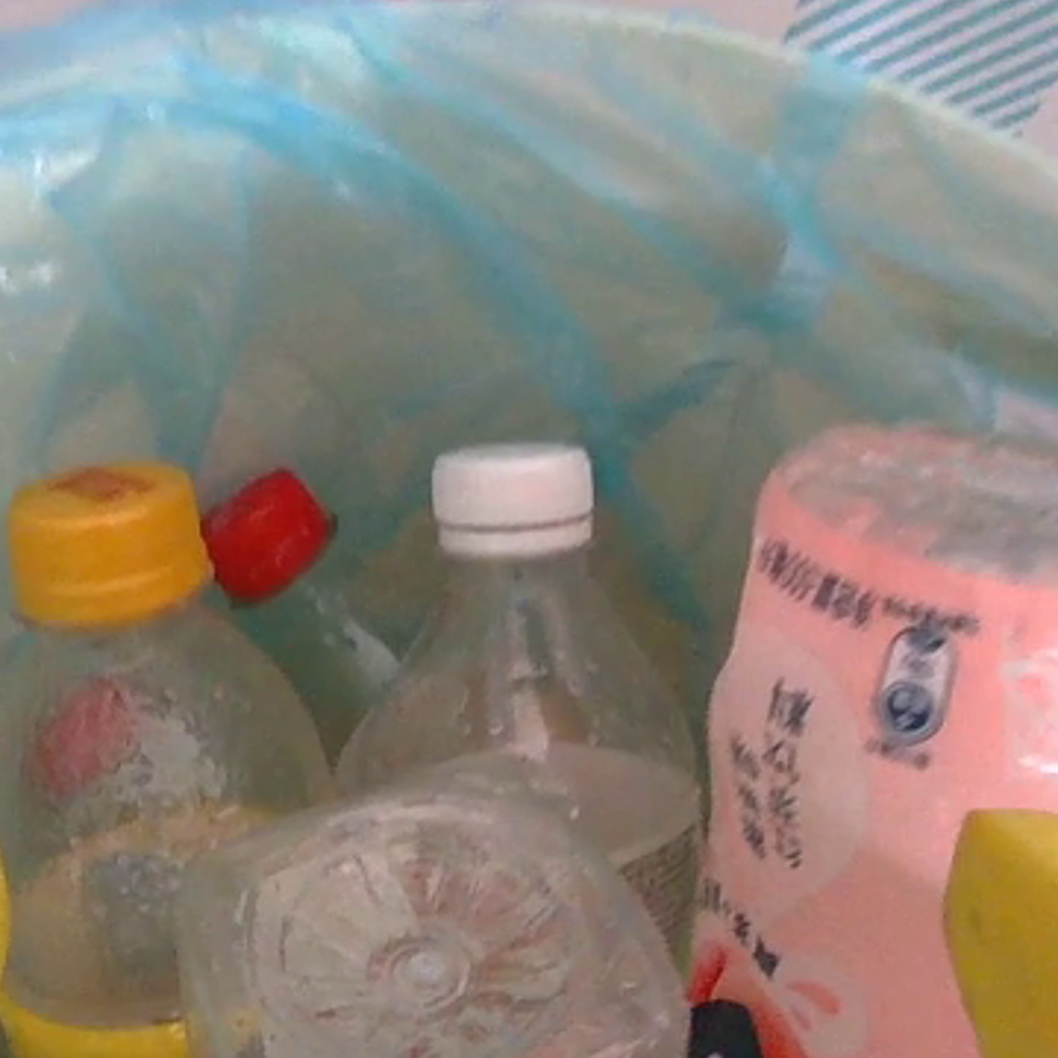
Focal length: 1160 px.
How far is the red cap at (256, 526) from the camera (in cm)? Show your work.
True span ≈ 2.1 cm
Edge pixels: (234, 497), (295, 577)
Apparent span = √((295 - 234)² + (577 - 497)²) = 101 px
Distance = focal length · true span / apparent span = 1160 · 2.1 / 101 = 24.1 cm
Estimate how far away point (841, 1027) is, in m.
0.151
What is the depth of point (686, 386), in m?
0.245
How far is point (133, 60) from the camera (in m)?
0.172
